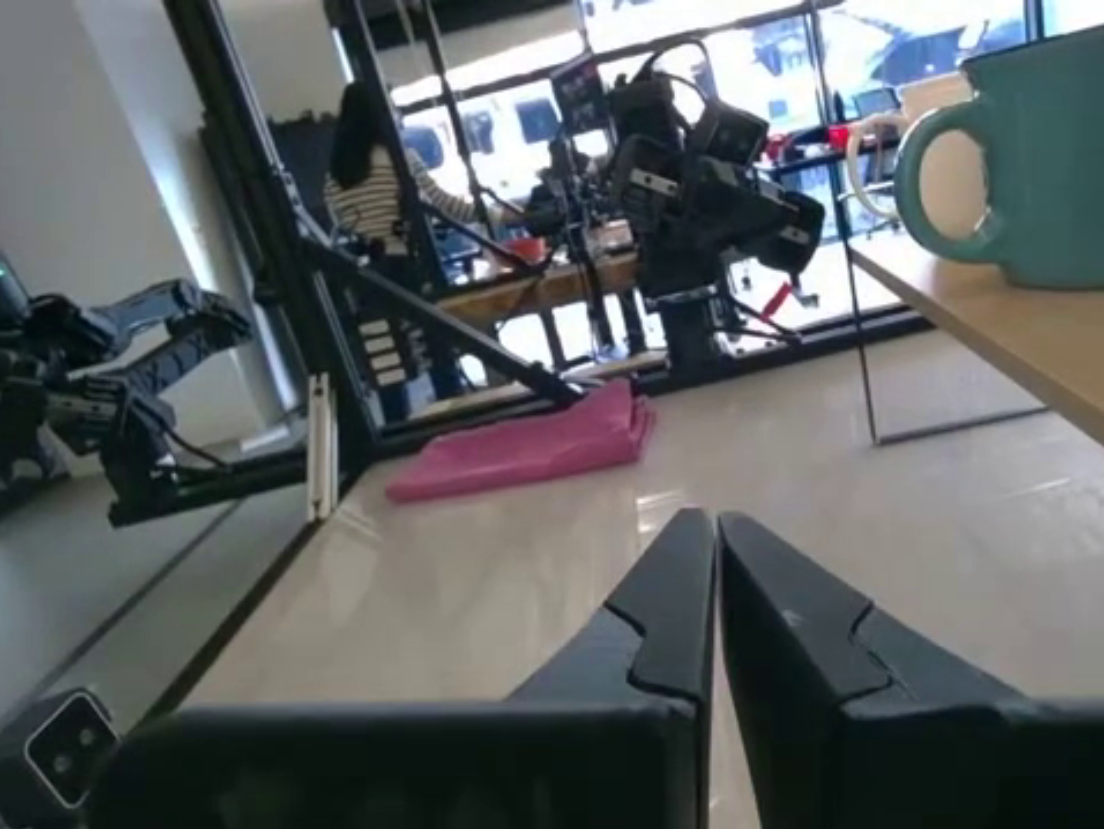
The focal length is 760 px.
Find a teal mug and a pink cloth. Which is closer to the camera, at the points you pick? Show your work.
Teal mug: at (1061, 116), depth ≈ 27.2 cm
Pink cloth: at (583, 439), depth ≈ 65.1 cm
Comparison: 27.2 < 65.1
Closer: teal mug
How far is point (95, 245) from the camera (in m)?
3.67
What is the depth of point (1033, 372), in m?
0.24
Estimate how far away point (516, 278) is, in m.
1.88
